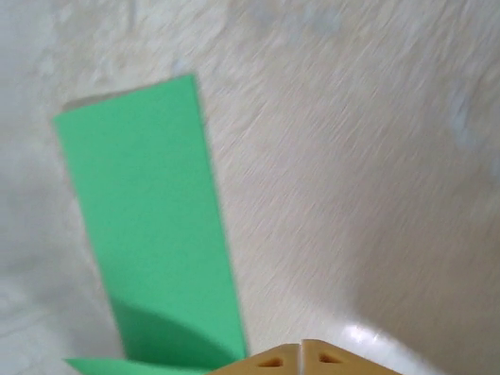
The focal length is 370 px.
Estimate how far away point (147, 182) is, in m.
0.143
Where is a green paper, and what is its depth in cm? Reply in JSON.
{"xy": [135, 146], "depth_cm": 14.1}
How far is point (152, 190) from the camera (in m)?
0.142
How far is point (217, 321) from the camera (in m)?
0.140
